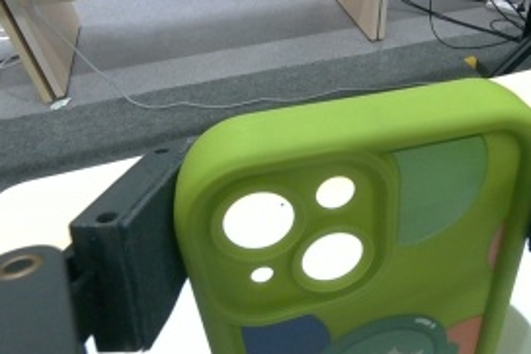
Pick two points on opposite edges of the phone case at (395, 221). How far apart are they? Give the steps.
Real size ≈ 7.0 cm
Edges: (176, 221), (528, 221)
Apparent size = 528 − 176 = 352 px
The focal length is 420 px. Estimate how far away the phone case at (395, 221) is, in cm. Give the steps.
Distance = focal length × real size / apparent size = 420 × 7.0 / 352 = 8.4 cm
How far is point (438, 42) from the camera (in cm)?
175.1
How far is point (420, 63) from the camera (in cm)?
162.1
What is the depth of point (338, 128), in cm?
7.4
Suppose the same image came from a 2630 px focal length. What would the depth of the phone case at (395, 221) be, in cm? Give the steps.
Distance = focal length × real size / apparent size = 2630 × 7.0 / 352 = 52.3 cm
